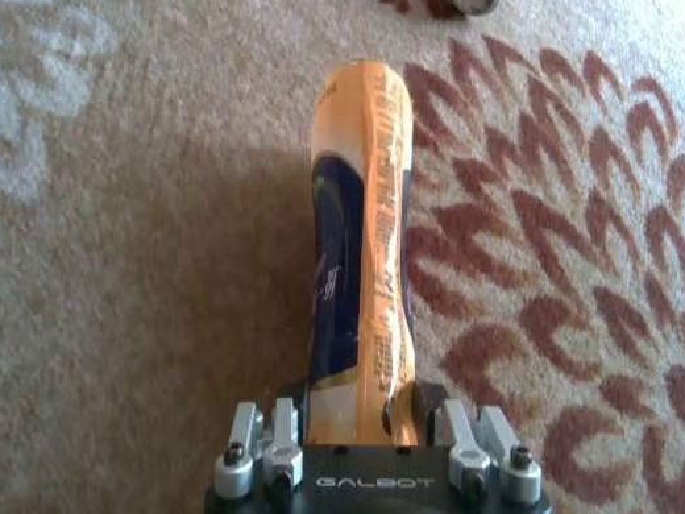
depth of the surface at column 90, row 508 (mm) = 192
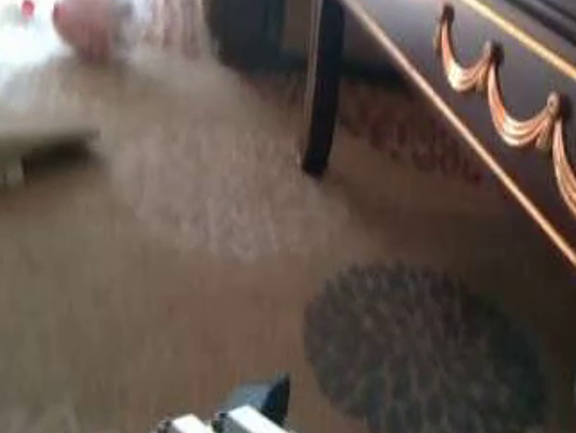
depth of the surface at column 514, row 133 (mm) = 489
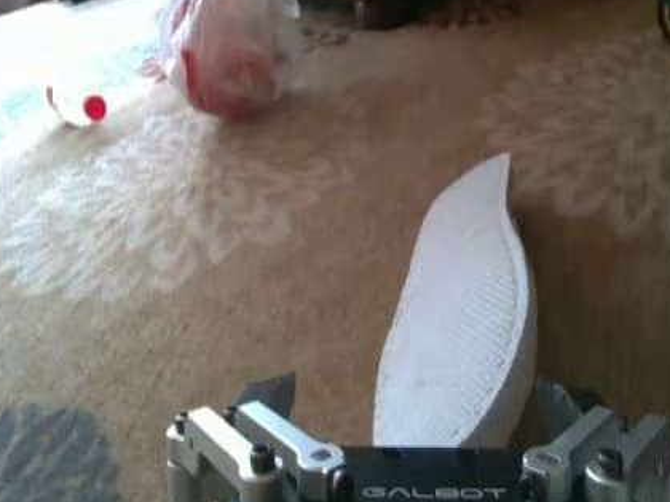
depth of the surface at column 645, row 214 (mm) = 387
